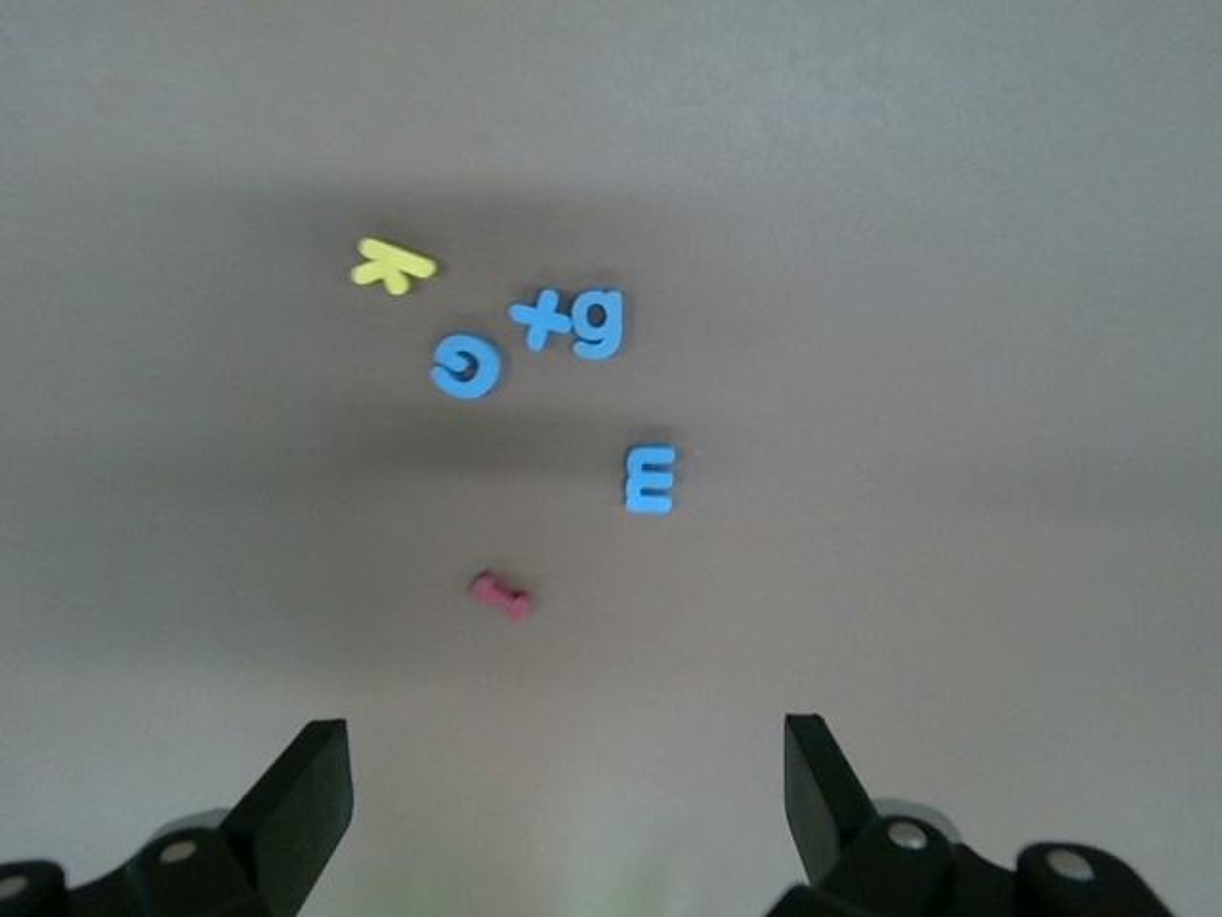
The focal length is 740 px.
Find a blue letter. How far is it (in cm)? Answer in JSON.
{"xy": [468, 358], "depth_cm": 36.2}
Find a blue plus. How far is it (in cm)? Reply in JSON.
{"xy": [541, 316], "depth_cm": 34.9}
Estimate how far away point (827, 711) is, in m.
0.445
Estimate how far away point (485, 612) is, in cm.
42.2
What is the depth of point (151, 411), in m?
0.378
